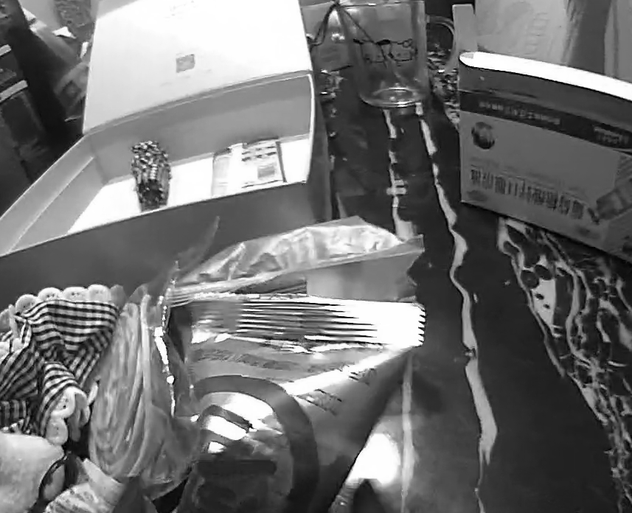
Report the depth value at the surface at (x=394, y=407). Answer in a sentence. The camera is 16.0 centimeters from the surface at (x=394, y=407).
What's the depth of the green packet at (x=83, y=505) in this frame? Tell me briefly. About 11.5 centimeters from the camera.
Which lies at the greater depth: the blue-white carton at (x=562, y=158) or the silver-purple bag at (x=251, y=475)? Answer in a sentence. The blue-white carton is more distant.
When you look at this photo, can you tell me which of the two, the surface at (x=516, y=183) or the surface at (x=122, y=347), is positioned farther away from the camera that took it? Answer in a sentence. The surface at (x=516, y=183) lies farther out.
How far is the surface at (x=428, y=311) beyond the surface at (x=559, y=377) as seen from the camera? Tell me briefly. Roughly 4.2 centimeters.
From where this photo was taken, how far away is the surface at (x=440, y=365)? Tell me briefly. Depth: 17.3 centimeters.
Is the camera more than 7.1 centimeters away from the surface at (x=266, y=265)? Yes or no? yes
